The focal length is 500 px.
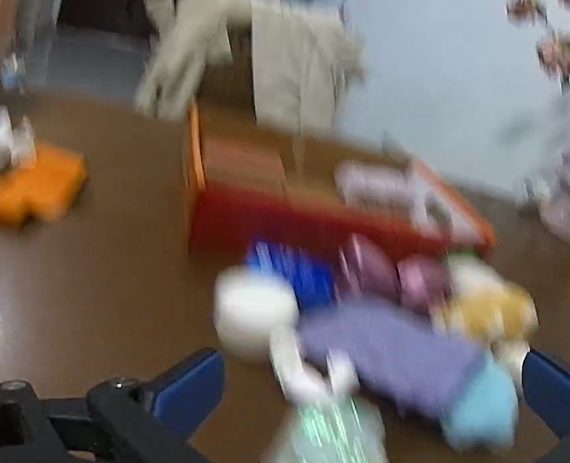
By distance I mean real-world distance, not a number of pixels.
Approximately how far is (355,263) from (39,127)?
0.439 metres

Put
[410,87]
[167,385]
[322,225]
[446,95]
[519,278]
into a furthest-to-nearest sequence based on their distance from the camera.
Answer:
1. [410,87]
2. [446,95]
3. [519,278]
4. [322,225]
5. [167,385]

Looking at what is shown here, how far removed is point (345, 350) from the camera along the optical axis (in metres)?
0.360

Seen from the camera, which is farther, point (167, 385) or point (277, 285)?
point (277, 285)

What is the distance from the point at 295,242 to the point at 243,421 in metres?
0.196

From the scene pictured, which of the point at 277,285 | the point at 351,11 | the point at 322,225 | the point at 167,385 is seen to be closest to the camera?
the point at 167,385

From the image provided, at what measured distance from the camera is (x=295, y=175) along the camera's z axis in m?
0.670

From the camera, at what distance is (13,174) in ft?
1.486

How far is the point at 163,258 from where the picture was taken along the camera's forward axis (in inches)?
16.89

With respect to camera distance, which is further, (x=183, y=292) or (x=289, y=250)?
(x=289, y=250)

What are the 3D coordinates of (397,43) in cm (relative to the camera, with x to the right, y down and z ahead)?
(42.4, -74.3, 182.7)

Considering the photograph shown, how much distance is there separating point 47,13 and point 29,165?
14.362 ft

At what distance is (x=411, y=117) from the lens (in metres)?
1.657

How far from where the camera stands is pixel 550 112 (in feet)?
3.442

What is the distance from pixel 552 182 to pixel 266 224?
0.850 metres

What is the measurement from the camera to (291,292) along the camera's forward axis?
37.9 cm

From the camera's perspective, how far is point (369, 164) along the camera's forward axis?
0.690 m

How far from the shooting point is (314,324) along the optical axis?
385 millimetres

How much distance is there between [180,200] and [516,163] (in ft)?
3.067

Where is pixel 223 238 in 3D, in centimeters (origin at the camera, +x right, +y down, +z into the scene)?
(-5.5, 0.6, 44.3)

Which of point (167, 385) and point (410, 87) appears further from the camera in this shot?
point (410, 87)

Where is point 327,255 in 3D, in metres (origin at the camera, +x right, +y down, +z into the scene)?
(0.040, 0.023, 0.473)

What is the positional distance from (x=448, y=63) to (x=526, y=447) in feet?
4.613
